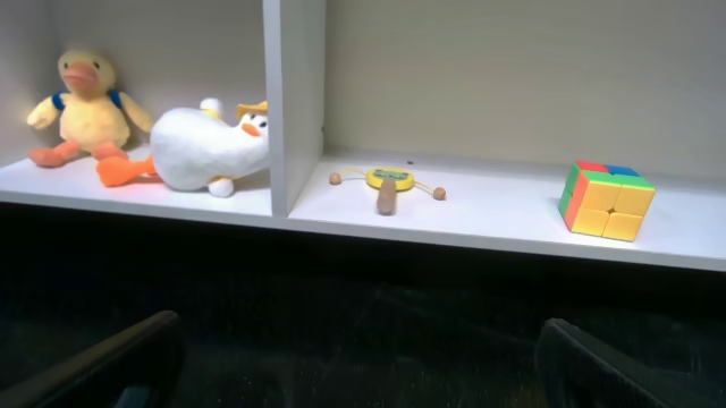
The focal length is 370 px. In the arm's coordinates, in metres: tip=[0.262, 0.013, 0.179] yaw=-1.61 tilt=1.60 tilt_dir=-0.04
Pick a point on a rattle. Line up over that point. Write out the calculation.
Rattle: at (391, 180)
Going straight down, the gripper lands: below the image
Offset right in the image ≈ 0.029 m
Offset up in the image ≈ 0.268 m
Image right, in the arm's axes = (cos(yaw), sin(yaw)) = (cos(-1.61), sin(-1.61)) = (-0.039, -0.999)
Image up, in the arm's axes = (-sin(yaw), cos(yaw)) = (0.999, -0.039)
Move = offset right × image right + offset up × image up = 0.029 × (-0.039, -0.999) + 0.268 × (0.999, -0.039) = (0.267, -0.039) m
New position = tip + move = (0.262, 0.013) + (0.267, -0.039) = (0.529, -0.026) m
Length of the move = √(0.267² + (-0.039)²) = 0.270 m
Lined up already (within 0.02 m)? 0.270 ≥ 0.02, so no
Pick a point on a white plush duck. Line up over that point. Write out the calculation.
White plush duck: at (208, 152)
Going straight down, the gripper lands: below the image
Offset right in the image ≈ -0.134 m
Offset up in the image ≈ 0.229 m
Image right, in the arm's axes = (cos(yaw), sin(yaw)) = (cos(-1.61), sin(-1.61)) = (-0.039, -0.999)
Image up, in the arm's axes = (-sin(yaw), cos(yaw)) = (0.999, -0.039)
Move = offset right × image right + offset up × image up = -0.134 × (-0.039, -0.999) + 0.229 × (0.999, -0.039) = (0.234, 0.125) m
New position = tip + move = (0.262, 0.013) + (0.234, 0.125) = (0.496, 0.138) m
Length of the move = √(0.234² + 0.125²) = 0.265 m
Lined up already (within 0.02 m)? 0.265 ≥ 0.02, so no
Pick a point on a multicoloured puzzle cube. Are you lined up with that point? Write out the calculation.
Multicoloured puzzle cube: at (608, 194)
Going straight down, the gripper lands: below the image
Offset right in the image ≈ 0.189 m
Offset up in the image ≈ 0.188 m
Image right, in the arm's axes = (cos(yaw), sin(yaw)) = (cos(-1.61), sin(-1.61)) = (-0.039, -0.999)
Image up, in the arm's axes = (-sin(yaw), cos(yaw)) = (0.999, -0.039)
Move = offset right × image right + offset up × image up = 0.189 × (-0.039, -0.999) + 0.188 × (0.999, -0.039) = (0.180, -0.196) m
New position = tip + move = (0.262, 0.013) + (0.180, -0.196) = (0.442, -0.183) m
Length of the move = √(0.180² + (-0.196)²) = 0.266 m
Lined up (within 0.02 m)? 0.266 ≥ 0.02, so no
